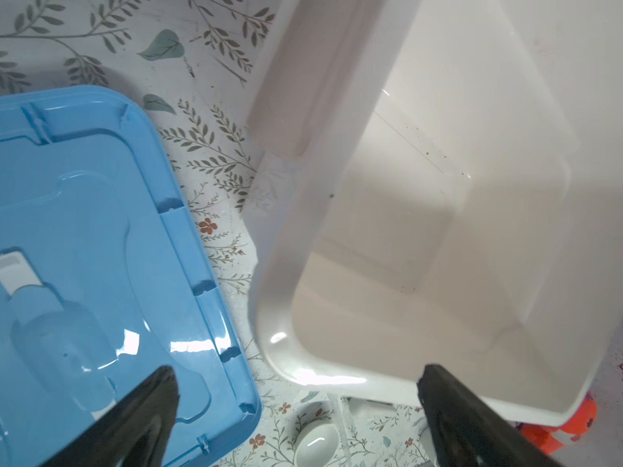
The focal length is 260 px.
Measure how much further back pixel (407, 164) is relative to pixel (36, 209).
(1) 296 millimeters (2) 135 millimeters
2

Let me know the depth of pixel (252, 388).
(1) 283 millimeters (2) 182 millimeters
1

Compare pixel (574, 373) with pixel (62, 394): which one is closer to the camera?
(1) pixel (62, 394) (2) pixel (574, 373)
1

Is the separation between pixel (156, 258) and the camera under 170 millimeters?
(1) Yes (2) No
2

